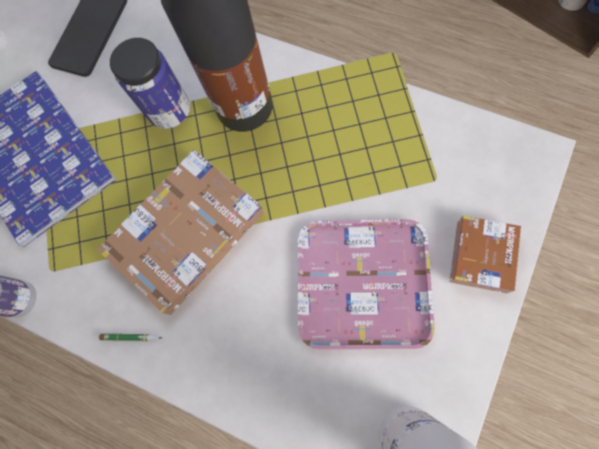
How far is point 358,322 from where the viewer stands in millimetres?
596

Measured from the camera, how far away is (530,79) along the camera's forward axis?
1440 mm

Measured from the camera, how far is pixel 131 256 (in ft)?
2.006

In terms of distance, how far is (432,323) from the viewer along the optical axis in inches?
22.79

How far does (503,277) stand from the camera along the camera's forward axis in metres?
0.570

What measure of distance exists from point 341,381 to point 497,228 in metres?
0.279

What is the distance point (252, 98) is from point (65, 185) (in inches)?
12.05

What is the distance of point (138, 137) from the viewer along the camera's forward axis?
2.283 feet

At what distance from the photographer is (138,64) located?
57.7 centimetres

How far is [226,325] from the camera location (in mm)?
611

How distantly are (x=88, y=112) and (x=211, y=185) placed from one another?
0.256 metres

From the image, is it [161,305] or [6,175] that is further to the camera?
[6,175]

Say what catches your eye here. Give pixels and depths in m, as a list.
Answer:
- box (486, 254): 0.579 m
- book (181, 232): 0.615 m
- pen (127, 337): 0.607 m

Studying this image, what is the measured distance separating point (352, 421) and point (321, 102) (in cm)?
44.6

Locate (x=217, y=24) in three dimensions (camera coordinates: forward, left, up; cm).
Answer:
(46.5, 8.3, 20.3)

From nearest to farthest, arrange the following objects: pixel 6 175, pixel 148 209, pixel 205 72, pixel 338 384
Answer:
pixel 205 72 < pixel 338 384 < pixel 148 209 < pixel 6 175

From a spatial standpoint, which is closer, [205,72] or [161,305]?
[205,72]

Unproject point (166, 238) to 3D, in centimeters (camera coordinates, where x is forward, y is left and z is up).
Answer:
(61.4, 17.9, -1.9)
